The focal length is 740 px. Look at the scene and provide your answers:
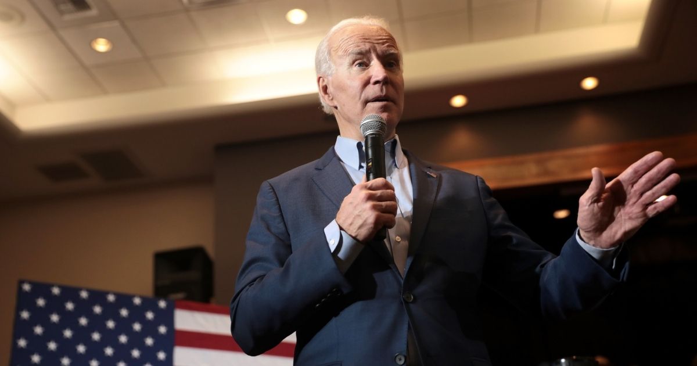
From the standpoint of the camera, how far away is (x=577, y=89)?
18.7 feet

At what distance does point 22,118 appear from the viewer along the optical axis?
592 cm

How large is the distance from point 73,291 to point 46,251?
3082 mm

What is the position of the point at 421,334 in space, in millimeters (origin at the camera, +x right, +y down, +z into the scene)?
(132, 275, 1345)

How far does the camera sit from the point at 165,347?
156 inches

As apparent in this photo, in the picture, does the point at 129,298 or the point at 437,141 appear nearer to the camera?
the point at 129,298

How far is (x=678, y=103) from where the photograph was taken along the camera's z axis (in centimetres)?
579

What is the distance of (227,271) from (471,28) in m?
2.58

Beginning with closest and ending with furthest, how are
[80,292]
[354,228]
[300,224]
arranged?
1. [354,228]
2. [300,224]
3. [80,292]

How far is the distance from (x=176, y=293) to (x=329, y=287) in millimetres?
4511

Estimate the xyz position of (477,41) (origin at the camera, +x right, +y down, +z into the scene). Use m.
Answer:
(0.96, -1.05, 5.54)

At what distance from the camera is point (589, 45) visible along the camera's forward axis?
17.7 ft

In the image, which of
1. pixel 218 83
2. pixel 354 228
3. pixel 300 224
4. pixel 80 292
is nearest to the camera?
pixel 354 228

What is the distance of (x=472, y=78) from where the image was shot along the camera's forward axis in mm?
5445

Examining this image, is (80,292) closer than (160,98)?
Yes

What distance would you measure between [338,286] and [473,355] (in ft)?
0.94

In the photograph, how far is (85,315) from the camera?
3.98 m

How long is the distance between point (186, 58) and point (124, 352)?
2.38 meters

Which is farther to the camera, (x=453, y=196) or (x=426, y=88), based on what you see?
(x=426, y=88)

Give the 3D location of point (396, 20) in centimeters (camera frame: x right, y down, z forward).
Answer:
(33, -113, 519)

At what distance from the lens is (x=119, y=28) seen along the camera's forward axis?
5.09 metres

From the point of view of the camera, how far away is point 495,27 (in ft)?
17.7

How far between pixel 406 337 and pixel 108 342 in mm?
2984
